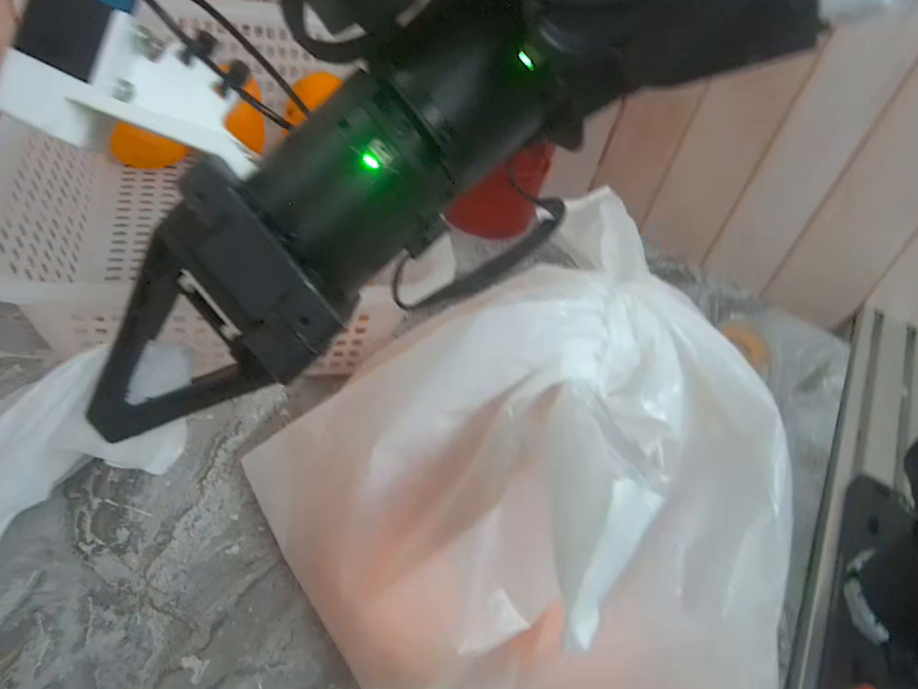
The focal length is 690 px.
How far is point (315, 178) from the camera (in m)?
0.224
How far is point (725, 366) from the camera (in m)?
0.294
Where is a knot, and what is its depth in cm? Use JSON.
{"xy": [609, 307], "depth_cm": 29.8}
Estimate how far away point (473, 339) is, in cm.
29.5
